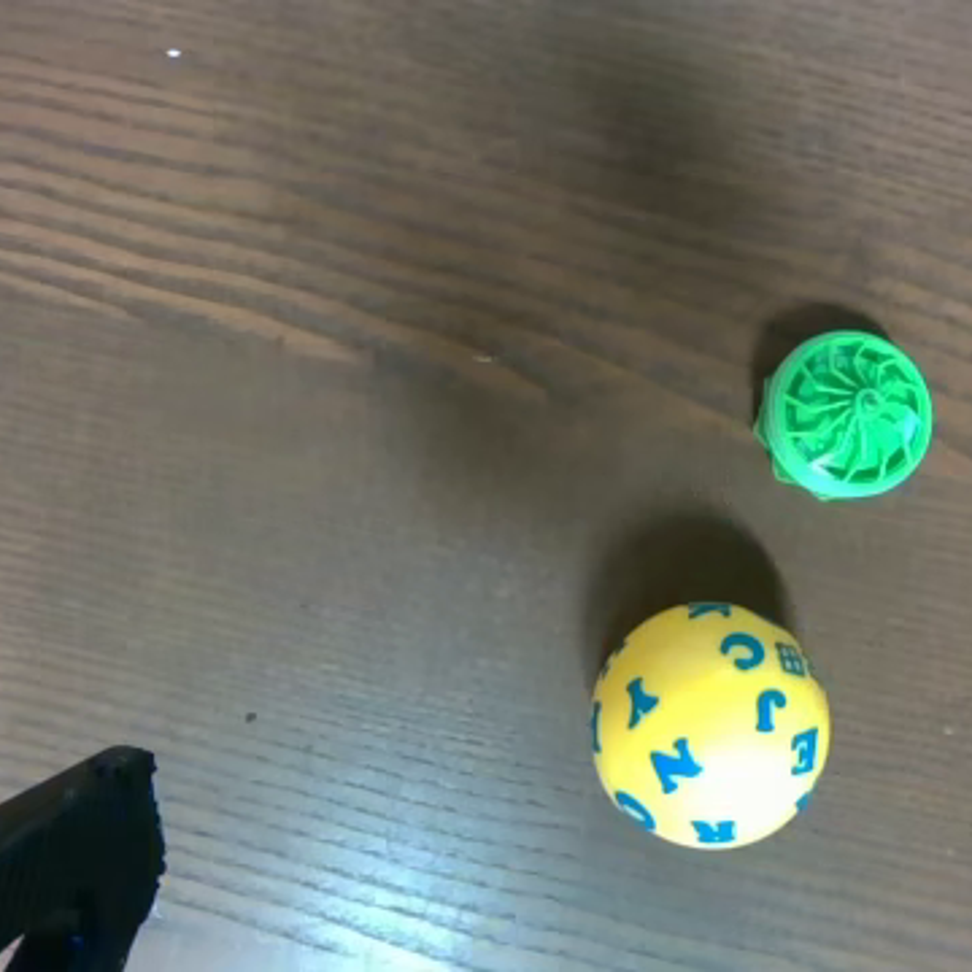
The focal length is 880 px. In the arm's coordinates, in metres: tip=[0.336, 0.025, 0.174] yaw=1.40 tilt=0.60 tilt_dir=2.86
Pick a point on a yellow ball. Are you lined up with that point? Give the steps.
Yellow ball: pixel (711, 703)
Where the gripper would land, going straight down: (517, 677)
Gap right in the image ≈ 0.047 m
Gap up in the image ≈ -0.002 m
Image right, in the arm's axes = (cos(yaw), sin(yaw)) = (cos(1.40), sin(1.40)) = (0.170, 0.985)
Image up, in the arm's axes = (-sin(yaw), cos(yaw)) = (-0.985, 0.170)
Move = gap right × image right + gap up × image up = 0.047 × (0.170, 0.985) + (-0.002) × (-0.985, 0.170) = (0.010, 0.046) m
Goal = tip + move = (0.336, 0.025) + (0.010, 0.046) = (0.346, 0.071) m
Length of the move = √(0.010² + 0.046²) = 0.047 m
Lined up (within 0.02 m)? 0.047 ≥ 0.02, so no
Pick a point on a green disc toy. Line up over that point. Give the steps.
Green disc toy: pixel (843, 419)
Where the gripper would land, going straight down: (517, 677)
Gap right in the image ≈ 0.096 m
Gap up in the image ≈ 0.078 m
Image right, in the arm's axes = (cos(yaw), sin(yaw)) = (cos(1.40), sin(1.40)) = (0.170, 0.985)
Image up, in the arm's axes = (-sin(yaw), cos(yaw)) = (-0.985, 0.170)
Move = gap right × image right + gap up × image up = 0.096 × (0.170, 0.985) + 0.078 × (-0.985, 0.170) = (-0.061, 0.108) m
Goal = tip + move = (0.336, 0.025) + (-0.061, 0.108) = (0.275, 0.133) m
Length of the move = √((-0.061)² + 0.108²) = 0.124 m
Lined up already (within 0.02 m)? 0.124 ≥ 0.02, so no
